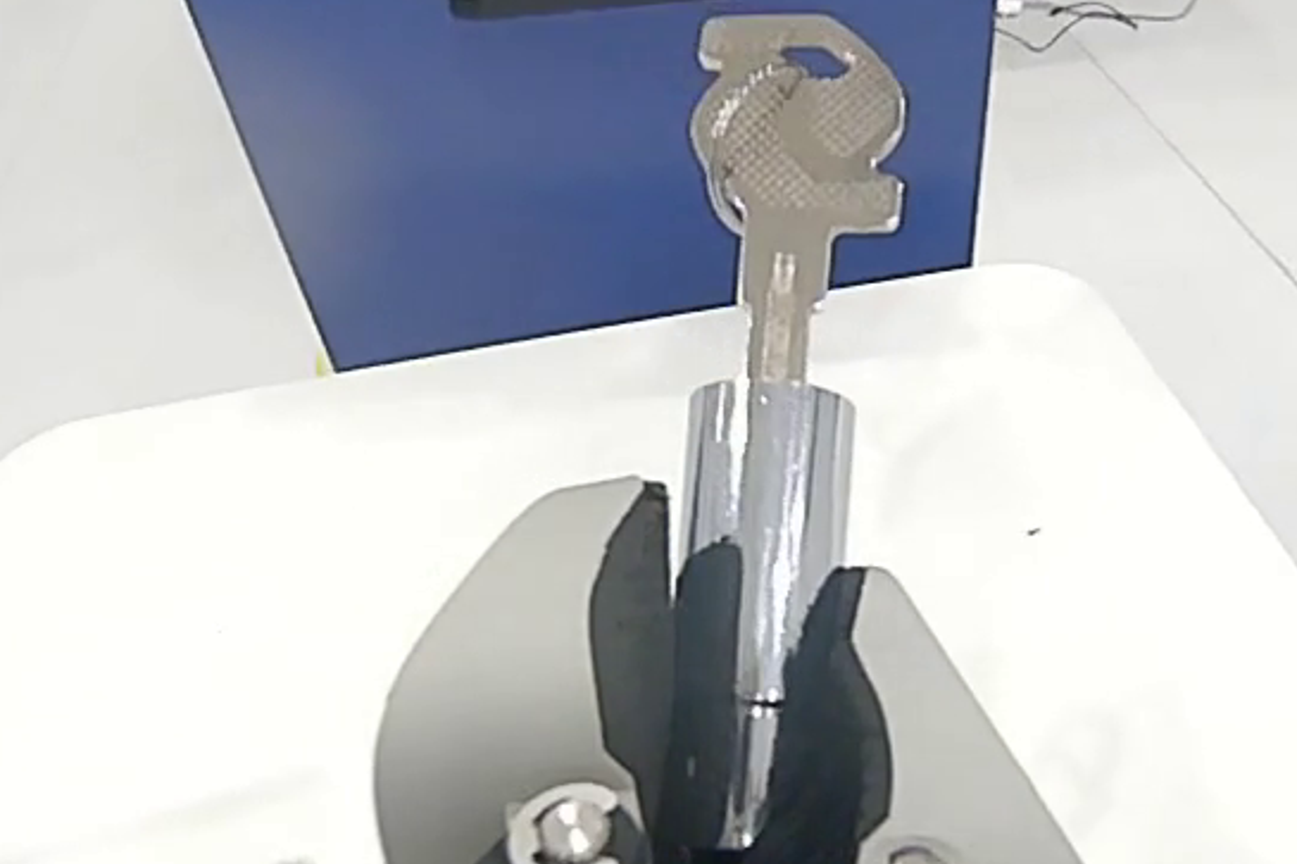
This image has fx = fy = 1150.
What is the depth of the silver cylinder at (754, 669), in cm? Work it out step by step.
Physical size ~ 4.9 cm
Opposite edges: (743, 845), (774, 384)
Size in pixels = sqrt((774 - 743)**2 + (845 - 384)**2) = 462 px
Depth = focal length * physical size / size in pixels = 1150 * 4.9 / 462 = 12.2 cm
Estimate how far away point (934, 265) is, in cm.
68.0
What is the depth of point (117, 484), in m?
0.57
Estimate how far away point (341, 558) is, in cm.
52.6
